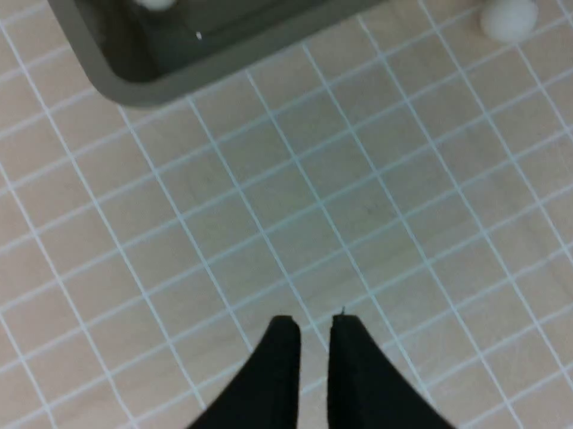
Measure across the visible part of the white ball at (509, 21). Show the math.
Actual size ≈ 4.0 cm
Edges: (480, 21), (536, 21)
Size in pixels = 536 − 480 = 56 px
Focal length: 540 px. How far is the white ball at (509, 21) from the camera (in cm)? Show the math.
Distance = focal length × actual size ÷ size in pixels = 540 × 4.0 ÷ 56 = 38.6 cm
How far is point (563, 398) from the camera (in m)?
0.396
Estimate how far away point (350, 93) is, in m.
0.408
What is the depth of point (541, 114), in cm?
41.3
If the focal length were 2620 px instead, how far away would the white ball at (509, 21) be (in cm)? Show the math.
Distance = focal length × actual size ÷ size in pixels = 2620 × 4.0 ÷ 56 = 187.1 cm
